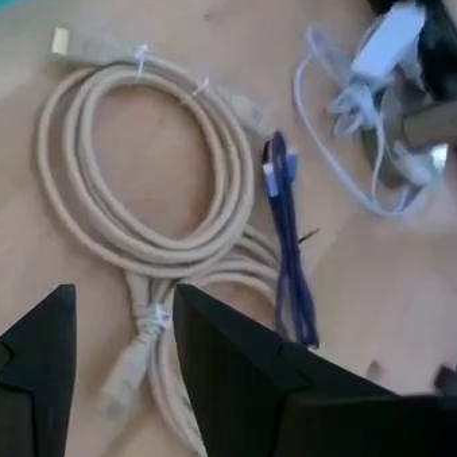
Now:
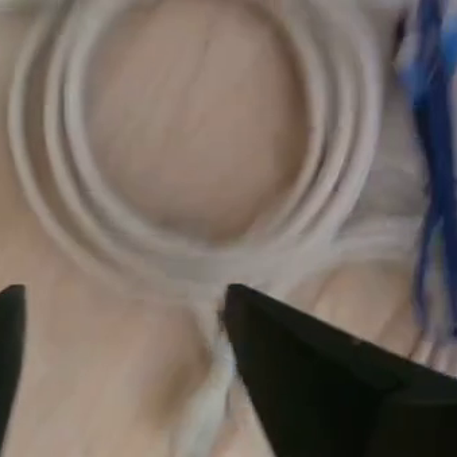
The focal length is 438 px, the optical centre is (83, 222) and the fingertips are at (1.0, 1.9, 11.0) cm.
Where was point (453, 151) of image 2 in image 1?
[295, 228]
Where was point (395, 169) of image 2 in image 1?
[253, 235]
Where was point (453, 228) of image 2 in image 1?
[295, 275]
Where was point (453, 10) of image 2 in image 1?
[291, 147]
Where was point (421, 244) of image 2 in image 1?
[277, 287]
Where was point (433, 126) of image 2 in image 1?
[284, 211]
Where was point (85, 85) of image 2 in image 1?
[93, 116]
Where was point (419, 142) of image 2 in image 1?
[274, 221]
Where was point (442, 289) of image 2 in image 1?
[293, 320]
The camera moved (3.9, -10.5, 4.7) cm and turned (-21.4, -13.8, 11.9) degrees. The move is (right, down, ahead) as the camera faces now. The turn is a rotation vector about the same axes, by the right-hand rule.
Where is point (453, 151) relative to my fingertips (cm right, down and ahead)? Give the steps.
In image 1: (295, 228)
Lens distortion: small
Without the rotation = (295, 228) rotated by (21.4, 13.8, -11.9) degrees = (453, -29)
Shift in y = -29 − 151 = -180 px
Pixels from centre = -29 − 222 = -251 px
Depth = (focal length × move down − pixels from centre × move ahead) / shift = (438 × (-10.5) − (-251) × 4.7) / (-180) = (-4599 − (-1179.7)) / (-180) = -3419.3 / (-180) = 19.0 cm
Right of the camera ≈ 16.3 cm
Down from the camera ≈ -3.1 cm
Offset = (right, down, depth) − fingertips = (16.3, -3.1, 19.0) − (1.0, 1.9, 11.0) = (15.3, -5.0, 8.0) cm
Between the fingers? no
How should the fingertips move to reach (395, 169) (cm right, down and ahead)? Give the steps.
In image 1: (253, 235)
Lens distortion: small
Without the rotation = (253, 235) rotated by (21.4, 13.8, -11.9) degrees = (391, -4)
Shift in y = -4 − 169 = -173 px
Pixels from centre = -4 − 222 = -226 px
Depth = (focal length × move down − pixels from centre × move ahead) / shift = (438 × (-10.5) − (-226) × 4.7) / (-173) = (-4599 − (-1062.2)) / (-173) = -3536.8 / (-173) = 20.4 cm
Right of the camera ≈ 14.7 cm
Down from the camera ≈ -2.5 cm
Offset = (right, down, depth) − fingertips = (14.7, -2.5, 20.4) − (1.0, 1.9, 11.0) = (13.7, -4.4, 9.4) cm
Between the fingers? no
